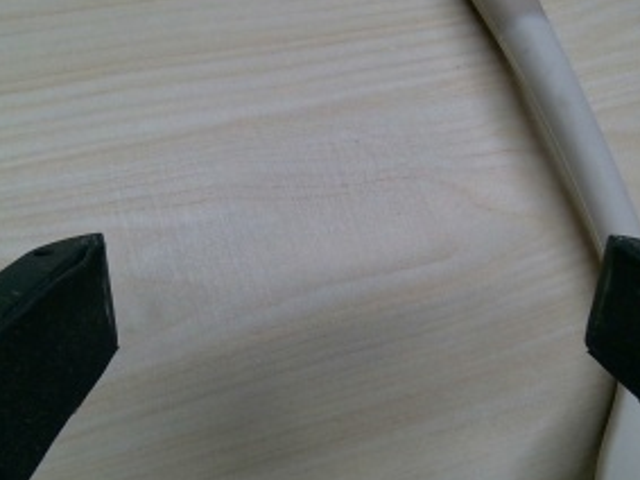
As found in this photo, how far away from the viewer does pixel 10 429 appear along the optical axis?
2.44 inches

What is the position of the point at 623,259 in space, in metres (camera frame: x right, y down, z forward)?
(0.050, 0.003, 0.081)

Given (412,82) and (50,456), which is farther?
(412,82)

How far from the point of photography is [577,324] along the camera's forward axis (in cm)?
14.5

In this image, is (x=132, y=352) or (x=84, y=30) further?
(x=84, y=30)

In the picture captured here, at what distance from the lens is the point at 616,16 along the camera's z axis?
0.18m

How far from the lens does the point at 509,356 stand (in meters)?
0.14

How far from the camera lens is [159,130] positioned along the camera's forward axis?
0.515 feet

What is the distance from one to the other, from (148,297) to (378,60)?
0.11 metres

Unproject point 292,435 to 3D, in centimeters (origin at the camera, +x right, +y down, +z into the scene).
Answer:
(-0.7, 5.2, 13.0)

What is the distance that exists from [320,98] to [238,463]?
0.11 m

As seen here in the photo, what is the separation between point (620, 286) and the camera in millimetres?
82

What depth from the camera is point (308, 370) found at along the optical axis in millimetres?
136

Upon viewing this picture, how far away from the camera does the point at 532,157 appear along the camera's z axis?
0.16 metres

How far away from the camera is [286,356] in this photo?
0.14m

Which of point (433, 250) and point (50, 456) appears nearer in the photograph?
point (50, 456)

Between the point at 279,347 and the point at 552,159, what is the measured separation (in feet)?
0.35

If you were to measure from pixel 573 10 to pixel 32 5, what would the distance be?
0.20 m

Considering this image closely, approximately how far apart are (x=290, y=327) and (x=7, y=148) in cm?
10.4

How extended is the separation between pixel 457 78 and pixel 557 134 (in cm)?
4.0

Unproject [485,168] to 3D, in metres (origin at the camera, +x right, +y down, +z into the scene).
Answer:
(0.053, -0.023, 0.160)
